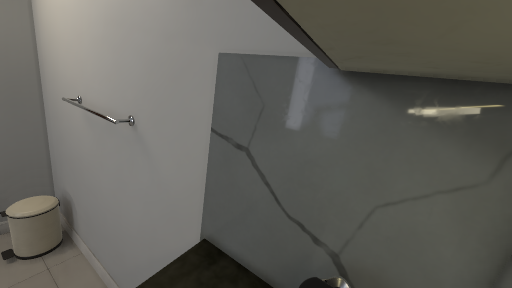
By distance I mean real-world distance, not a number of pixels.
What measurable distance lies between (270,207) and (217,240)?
10.31 inches

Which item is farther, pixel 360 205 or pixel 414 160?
pixel 360 205

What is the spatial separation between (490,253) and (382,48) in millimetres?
373

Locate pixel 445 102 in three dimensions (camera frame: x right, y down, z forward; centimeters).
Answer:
(30.2, -6.6, 31.1)

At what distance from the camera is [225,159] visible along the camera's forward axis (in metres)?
0.580

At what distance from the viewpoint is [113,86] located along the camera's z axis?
0.894 meters

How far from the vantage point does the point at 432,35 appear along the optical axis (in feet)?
0.522

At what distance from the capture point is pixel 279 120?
1.539ft

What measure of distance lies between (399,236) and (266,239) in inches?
12.20

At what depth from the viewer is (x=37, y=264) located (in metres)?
1.349

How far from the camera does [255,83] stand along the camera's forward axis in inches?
19.31

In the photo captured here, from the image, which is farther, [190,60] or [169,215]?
[169,215]

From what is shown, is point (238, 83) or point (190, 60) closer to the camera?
point (238, 83)

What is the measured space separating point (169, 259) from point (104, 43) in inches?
39.61

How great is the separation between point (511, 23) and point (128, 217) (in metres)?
1.280

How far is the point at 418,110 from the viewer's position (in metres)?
0.330

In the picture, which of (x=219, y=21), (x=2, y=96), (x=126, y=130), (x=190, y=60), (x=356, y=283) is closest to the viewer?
(x=356, y=283)

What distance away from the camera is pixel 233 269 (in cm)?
58.4

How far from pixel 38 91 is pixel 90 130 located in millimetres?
888

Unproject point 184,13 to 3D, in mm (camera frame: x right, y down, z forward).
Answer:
(-218, -398, 594)

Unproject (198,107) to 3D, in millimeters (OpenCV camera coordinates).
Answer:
(-182, -116, 617)

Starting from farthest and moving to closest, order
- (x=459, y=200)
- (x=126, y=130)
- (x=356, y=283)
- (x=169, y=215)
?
(x=126, y=130), (x=169, y=215), (x=356, y=283), (x=459, y=200)

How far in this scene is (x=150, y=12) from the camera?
2.229 feet
